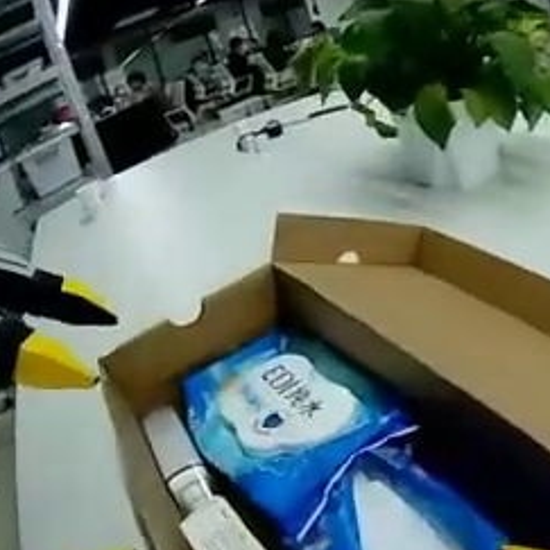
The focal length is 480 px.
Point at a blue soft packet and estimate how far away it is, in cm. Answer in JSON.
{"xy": [281, 410], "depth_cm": 29.8}
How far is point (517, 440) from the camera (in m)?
0.189
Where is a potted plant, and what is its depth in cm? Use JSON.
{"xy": [453, 59], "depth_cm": 47.1}
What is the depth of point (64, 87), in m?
1.648
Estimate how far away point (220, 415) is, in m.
0.328
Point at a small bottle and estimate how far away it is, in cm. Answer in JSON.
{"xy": [182, 467], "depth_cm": 29.6}
